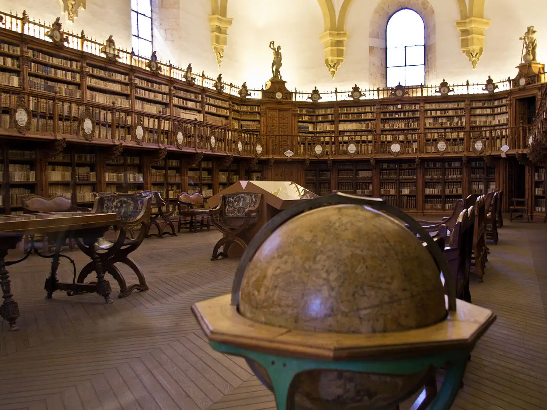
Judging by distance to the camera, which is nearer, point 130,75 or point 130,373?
point 130,373

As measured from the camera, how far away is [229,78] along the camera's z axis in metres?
16.2

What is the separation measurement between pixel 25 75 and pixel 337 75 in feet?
36.2

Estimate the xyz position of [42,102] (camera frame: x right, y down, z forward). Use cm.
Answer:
(-420, -187, 864)

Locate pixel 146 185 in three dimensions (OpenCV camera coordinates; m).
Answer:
(-2.97, -0.47, 10.90)

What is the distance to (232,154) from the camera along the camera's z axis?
12765 mm

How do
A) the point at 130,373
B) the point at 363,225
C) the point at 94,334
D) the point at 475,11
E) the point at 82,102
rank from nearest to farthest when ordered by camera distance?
the point at 363,225 < the point at 130,373 < the point at 94,334 < the point at 82,102 < the point at 475,11

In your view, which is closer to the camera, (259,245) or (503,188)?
(259,245)

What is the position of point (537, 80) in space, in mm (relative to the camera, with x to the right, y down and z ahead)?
(7406, -3498, 12183)

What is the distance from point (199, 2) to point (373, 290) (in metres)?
16.2

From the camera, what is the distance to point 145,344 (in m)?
3.02

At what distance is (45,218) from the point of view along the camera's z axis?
11.8ft

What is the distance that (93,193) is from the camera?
968 cm

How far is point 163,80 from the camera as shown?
1225 cm

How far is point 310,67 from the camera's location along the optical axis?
1732 cm

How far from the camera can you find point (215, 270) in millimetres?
5579

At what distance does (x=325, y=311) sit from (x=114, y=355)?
2.25 m

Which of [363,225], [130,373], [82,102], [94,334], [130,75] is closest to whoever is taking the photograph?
[363,225]

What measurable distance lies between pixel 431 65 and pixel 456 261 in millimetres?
15429

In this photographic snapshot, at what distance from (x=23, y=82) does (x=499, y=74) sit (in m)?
14.0

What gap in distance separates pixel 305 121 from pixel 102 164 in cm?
747

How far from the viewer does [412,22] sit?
16.7 m

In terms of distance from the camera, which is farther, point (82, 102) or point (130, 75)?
point (130, 75)
